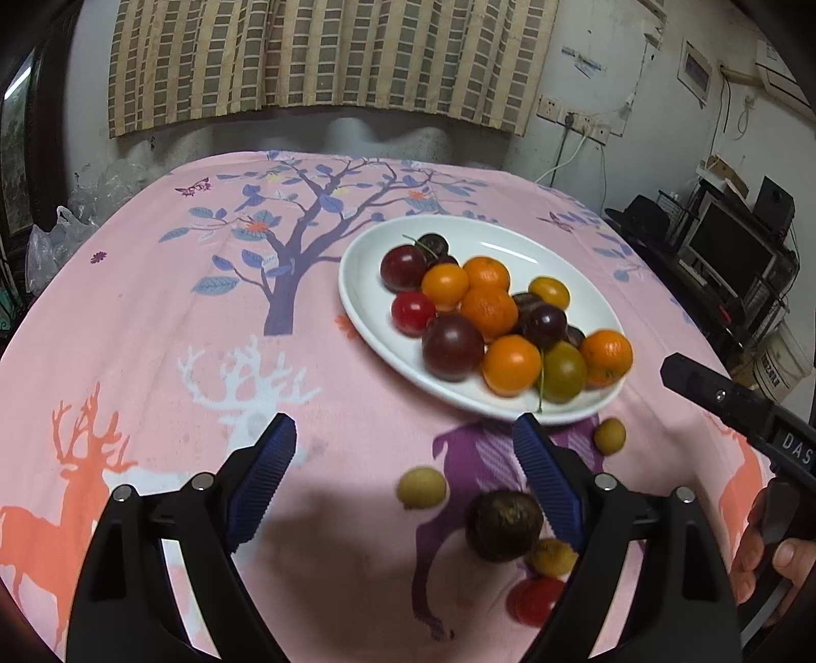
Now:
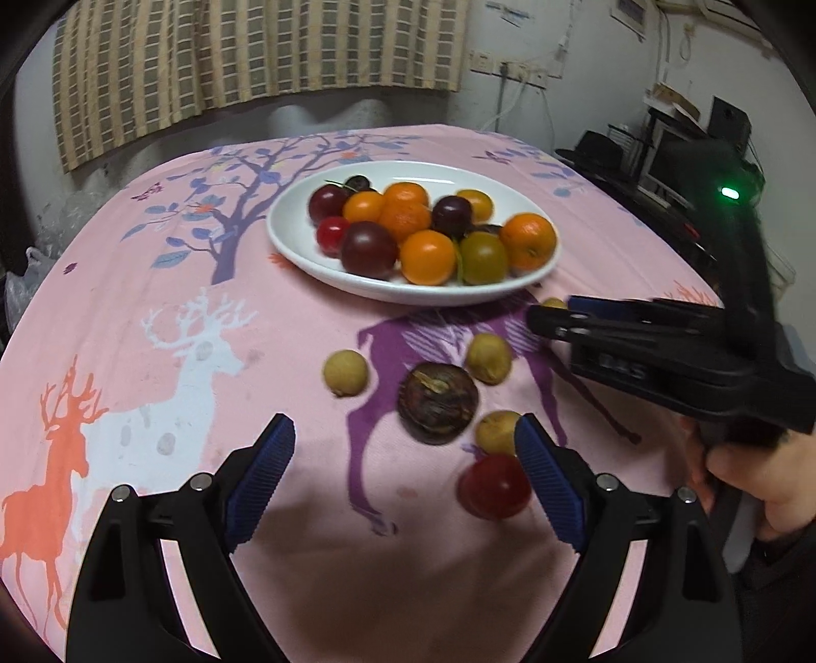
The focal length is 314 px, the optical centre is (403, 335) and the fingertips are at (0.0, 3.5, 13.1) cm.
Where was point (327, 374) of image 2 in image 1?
[402, 488]
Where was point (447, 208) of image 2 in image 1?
[544, 319]
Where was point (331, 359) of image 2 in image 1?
[409, 475]
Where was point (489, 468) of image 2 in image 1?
[544, 593]
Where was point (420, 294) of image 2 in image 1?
[501, 407]
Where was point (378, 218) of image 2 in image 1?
[460, 301]
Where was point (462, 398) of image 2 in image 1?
[532, 529]
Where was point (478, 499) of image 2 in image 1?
[526, 613]
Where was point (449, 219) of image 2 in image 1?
[543, 330]
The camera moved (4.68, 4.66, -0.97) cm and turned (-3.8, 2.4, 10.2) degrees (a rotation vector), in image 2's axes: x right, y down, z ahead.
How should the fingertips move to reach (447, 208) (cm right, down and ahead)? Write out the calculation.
Same point in image 1: (544, 319)
Lens distortion: too large to triangulate
Depth by eye ≈ 19.2 cm
Right of the camera ≈ 2.8 cm
Down from the camera ≈ -8.3 cm
From the fingertips = (right, down, depth) - fingertips = (2.8, -8.3, 19.2) - (0.0, 3.5, 13.1) = (2.8, -11.8, 6.1) cm
Between the fingers? no
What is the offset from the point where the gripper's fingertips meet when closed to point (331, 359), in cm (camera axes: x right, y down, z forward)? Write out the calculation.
Same point in image 1: (409, 475)
Lens distortion: too large to triangulate
Depth by eye ≈ 15.8 cm
Right of the camera = (x - centre x) * depth / focal length = (331 - 403) * 15.8 / 314 = -3.6 cm
Down from the camera = (y - centre y) * depth / focal length = (359 - 335) * 15.8 / 314 = 1.2 cm
From the fingertips = (right, down, depth) - fingertips = (-3.6, 1.2, 15.8) - (0.0, 3.5, 13.1) = (-3.6, -2.3, 2.7) cm
Between the fingers? no
